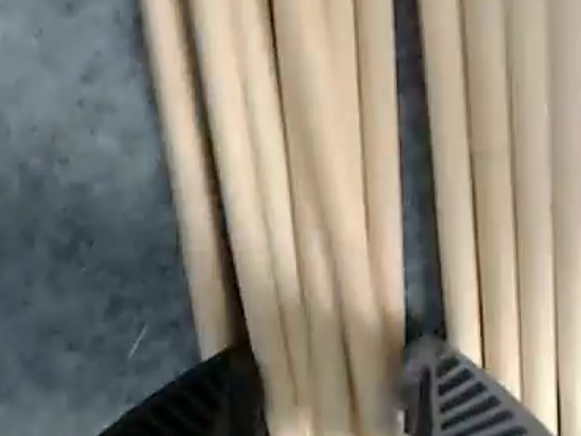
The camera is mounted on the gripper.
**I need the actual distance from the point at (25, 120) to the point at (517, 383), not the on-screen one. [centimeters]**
8.9cm

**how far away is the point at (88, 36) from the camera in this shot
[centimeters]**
It's 10.6cm away.

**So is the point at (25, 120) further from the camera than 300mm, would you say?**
No

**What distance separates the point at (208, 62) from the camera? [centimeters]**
The camera is 10.5cm from the point at (208, 62).

